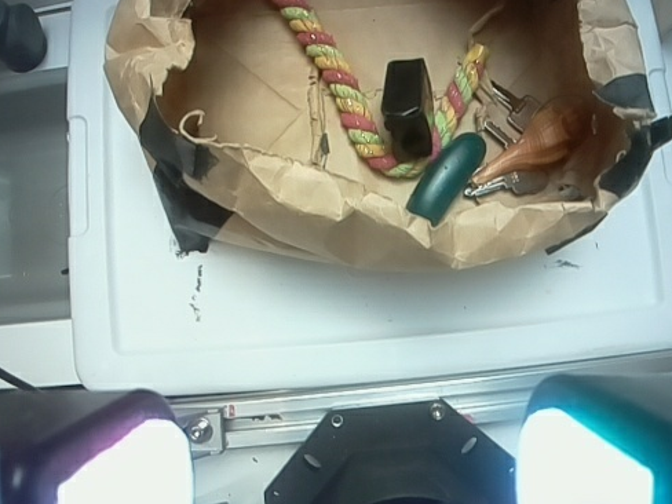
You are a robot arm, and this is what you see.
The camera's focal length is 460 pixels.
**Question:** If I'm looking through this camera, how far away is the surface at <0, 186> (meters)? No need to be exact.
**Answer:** Approximately 0.32m

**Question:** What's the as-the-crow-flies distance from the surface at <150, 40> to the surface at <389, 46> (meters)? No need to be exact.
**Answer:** Approximately 0.16m

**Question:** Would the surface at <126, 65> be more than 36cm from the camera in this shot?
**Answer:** No

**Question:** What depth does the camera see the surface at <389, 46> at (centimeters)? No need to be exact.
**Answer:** Approximately 30cm

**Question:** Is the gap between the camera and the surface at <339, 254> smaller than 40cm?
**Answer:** Yes

